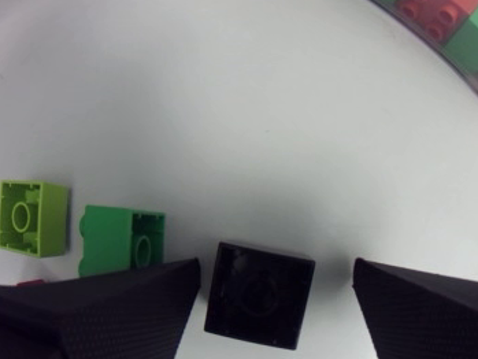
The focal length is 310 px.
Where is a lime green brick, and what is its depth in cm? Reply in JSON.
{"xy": [34, 215], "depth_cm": 10.4}
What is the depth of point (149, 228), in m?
0.112
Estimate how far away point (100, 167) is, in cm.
12.4
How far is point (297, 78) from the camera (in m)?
0.128
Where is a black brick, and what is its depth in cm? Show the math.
Location: (259, 292)
Endpoints: (211, 287), (305, 305)
Size in the image = sqrt((305 - 211)**2 + (305 - 287)**2) = 96 px
Real size ~ 3.1 cm
Depth = focal length * real size / size in the image = 310 * 3.1 / 96 = 10.0 cm
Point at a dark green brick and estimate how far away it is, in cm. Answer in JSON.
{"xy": [125, 241], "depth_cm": 8.9}
